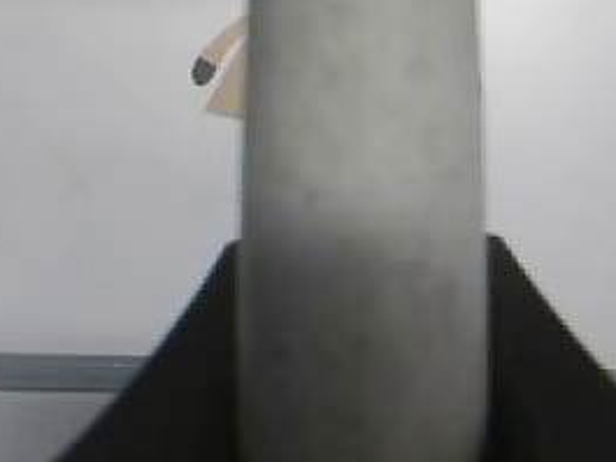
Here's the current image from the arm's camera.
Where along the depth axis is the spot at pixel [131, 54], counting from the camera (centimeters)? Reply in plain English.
Seen from the camera, the spot at pixel [131, 54] lies at a depth of 25.7cm.

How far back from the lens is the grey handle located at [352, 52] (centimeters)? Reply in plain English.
From where the picture was taken, the grey handle located at [352, 52] is about 8.6cm away.

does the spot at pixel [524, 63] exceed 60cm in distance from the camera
no

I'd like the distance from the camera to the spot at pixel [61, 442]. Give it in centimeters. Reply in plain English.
The depth of the spot at pixel [61, 442] is 27.0cm.

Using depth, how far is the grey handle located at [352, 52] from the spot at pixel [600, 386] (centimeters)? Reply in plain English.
A string stretched from the grey handle located at [352, 52] to the spot at pixel [600, 386] would measure 3.3cm.

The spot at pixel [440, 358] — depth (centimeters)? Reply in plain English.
The z-distance from the camera to the spot at pixel [440, 358] is 9.0cm.

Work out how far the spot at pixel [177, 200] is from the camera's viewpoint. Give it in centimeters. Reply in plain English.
Measured from the camera, the spot at pixel [177, 200] is 26.0cm away.

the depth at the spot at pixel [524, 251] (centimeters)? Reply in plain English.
Seen from the camera, the spot at pixel [524, 251] lies at a depth of 26.3cm.

